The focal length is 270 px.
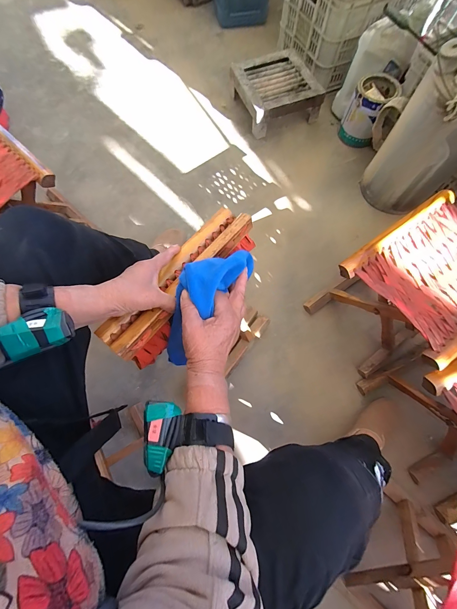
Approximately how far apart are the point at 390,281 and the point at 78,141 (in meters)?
1.15

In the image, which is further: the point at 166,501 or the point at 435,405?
the point at 435,405

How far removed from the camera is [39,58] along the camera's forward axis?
1131 millimetres

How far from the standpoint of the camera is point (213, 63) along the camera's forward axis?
1.15 meters

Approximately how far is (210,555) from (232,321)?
0.23 m

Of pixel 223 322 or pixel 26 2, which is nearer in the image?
pixel 223 322

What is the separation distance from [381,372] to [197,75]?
1.39 metres

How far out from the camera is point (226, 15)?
3.861 ft

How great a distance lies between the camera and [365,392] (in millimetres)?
710

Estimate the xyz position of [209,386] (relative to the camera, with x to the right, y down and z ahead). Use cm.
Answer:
(-2.2, 9.8, 31.9)

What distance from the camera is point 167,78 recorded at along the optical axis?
43.61 inches

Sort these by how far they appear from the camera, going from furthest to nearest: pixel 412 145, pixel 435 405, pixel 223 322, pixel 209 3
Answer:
pixel 209 3, pixel 412 145, pixel 435 405, pixel 223 322

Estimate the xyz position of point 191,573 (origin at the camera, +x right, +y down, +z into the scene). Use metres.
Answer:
(-0.029, 0.210, 0.208)

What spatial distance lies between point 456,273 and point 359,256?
0.20 metres

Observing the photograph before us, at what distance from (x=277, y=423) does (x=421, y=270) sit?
487 millimetres

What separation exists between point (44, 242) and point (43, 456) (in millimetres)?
277

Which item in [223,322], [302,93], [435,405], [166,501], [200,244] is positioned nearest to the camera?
[166,501]

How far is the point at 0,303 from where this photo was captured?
0.30 meters

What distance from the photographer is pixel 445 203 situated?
1.894 ft

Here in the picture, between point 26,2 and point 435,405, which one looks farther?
point 26,2

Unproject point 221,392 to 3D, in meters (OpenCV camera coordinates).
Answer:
(-0.009, 0.108, 0.327)

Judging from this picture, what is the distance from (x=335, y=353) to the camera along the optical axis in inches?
29.75

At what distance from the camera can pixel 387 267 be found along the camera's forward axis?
0.54 m
